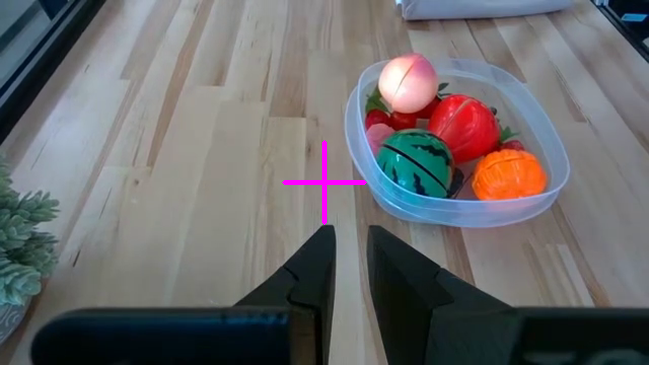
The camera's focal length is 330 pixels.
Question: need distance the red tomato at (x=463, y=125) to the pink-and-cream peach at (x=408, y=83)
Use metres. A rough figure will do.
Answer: 0.06 meters

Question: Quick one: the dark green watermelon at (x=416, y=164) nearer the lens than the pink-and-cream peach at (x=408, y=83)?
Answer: yes

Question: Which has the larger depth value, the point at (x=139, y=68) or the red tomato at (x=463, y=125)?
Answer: the point at (x=139, y=68)

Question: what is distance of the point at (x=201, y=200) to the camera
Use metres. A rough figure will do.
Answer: 0.27 meters

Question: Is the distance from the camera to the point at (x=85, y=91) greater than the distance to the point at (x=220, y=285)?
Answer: yes

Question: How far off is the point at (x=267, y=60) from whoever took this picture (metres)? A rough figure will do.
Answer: 0.38 meters

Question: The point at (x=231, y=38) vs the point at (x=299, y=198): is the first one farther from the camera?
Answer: yes

